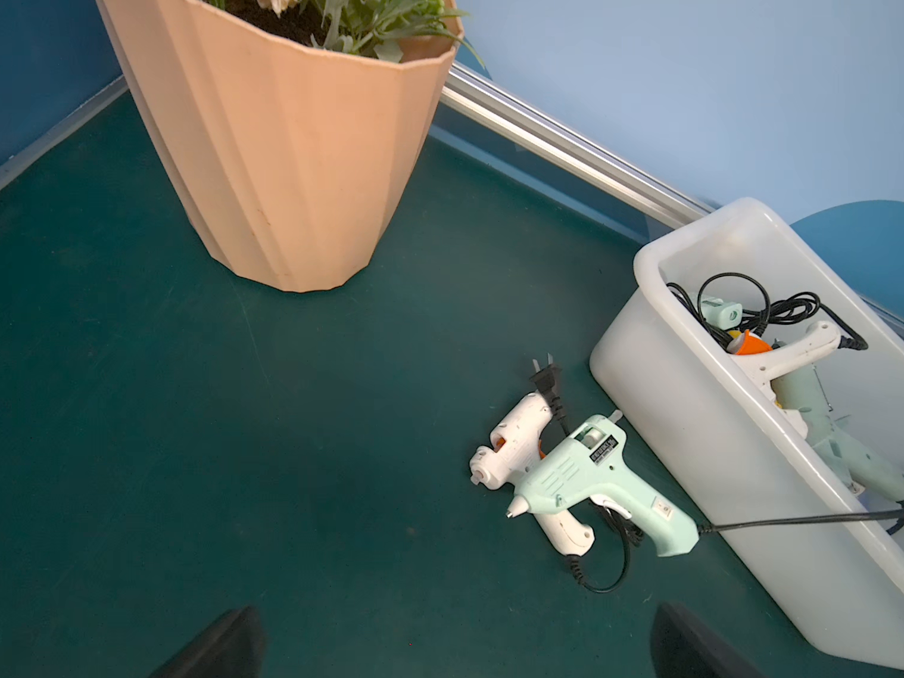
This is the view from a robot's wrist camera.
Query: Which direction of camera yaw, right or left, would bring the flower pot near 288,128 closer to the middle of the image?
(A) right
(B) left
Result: B
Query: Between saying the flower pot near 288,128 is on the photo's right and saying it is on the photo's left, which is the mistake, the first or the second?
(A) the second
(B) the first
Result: B
